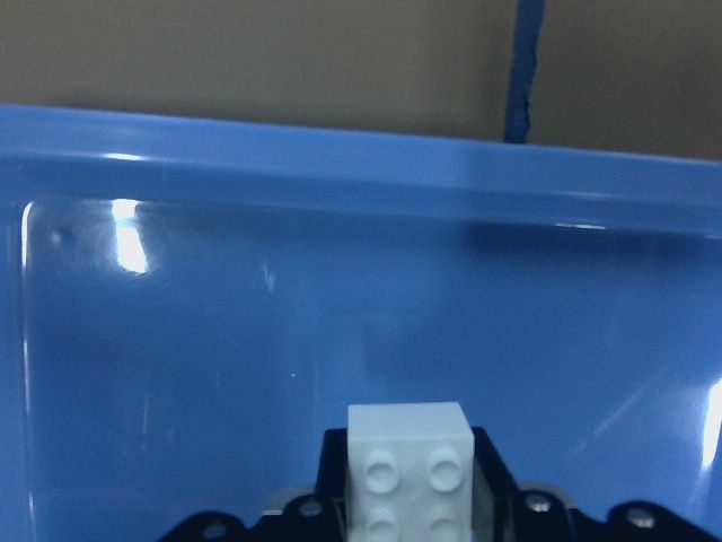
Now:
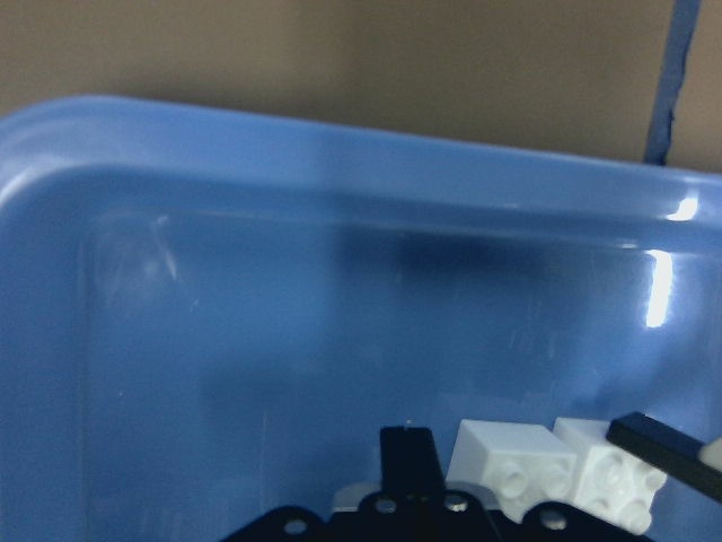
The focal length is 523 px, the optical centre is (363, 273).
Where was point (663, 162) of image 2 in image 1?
[523, 140]
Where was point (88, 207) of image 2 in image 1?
[13, 189]
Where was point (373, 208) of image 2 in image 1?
[228, 185]
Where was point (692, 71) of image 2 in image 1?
[543, 61]
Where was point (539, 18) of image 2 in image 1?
[387, 26]
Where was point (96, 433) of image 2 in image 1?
[35, 369]
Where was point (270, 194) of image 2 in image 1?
[135, 174]
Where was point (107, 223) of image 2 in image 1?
[36, 203]
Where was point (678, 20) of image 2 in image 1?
[523, 18]
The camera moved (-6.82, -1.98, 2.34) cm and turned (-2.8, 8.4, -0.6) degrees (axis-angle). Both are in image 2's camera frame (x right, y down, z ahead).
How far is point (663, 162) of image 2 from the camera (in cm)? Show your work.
In image 1: (523, 140)
Lens distortion: small
Corrected for the turn = (523, 140) rotated by (2.8, -8.4, 0.6) degrees = (445, 119)
Parallax in x = 445 - 663 = -218 px
Pixels from centre = 445 - 363 = 82 px
Depth = (focal length * move right - pixels from centre * move ahead) / parallax = (523 * (-6.82) - 82 * 2.34) / (-218) = (-3566.86 - 191.88) / (-218) = -3758.74 / (-218) = 17.2 cm
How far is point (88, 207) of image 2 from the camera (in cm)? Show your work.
In image 1: (13, 189)
Lens distortion: small
Corrected for the turn = (13, 189) rotated by (2.8, -8.4, 0.6) degrees = (-114, 146)
Parallax in x = -114 - 88 = -202 px
Pixels from centre = -114 - 363 = -477 px
Depth = (focal length * move right - pixels from centre * move ahead) / parallax = (523 * (-6.82) - (-477) * 2.34) / (-202) = (-3566.86 - (-1116.18)) / (-202) = -2450.68 / (-202) = 12.1 cm
